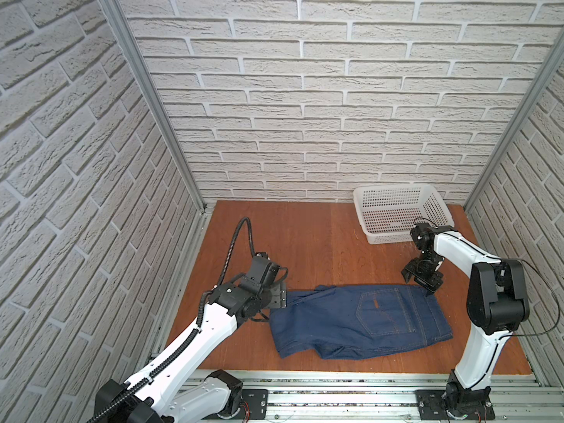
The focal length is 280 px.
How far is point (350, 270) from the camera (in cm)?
103.7
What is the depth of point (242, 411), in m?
0.735
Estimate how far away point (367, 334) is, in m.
0.855
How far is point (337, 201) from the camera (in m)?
1.275
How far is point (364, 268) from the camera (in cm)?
105.1
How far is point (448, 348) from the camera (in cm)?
86.4
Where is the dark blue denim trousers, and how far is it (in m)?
(327, 322), 0.879 m
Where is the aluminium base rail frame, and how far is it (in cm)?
(306, 406), 76.6 cm
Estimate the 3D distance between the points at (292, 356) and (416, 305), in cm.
42.1
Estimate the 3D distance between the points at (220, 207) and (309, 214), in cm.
39.3
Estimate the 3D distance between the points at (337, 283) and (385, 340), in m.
0.253
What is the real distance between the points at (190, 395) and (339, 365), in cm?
42.2
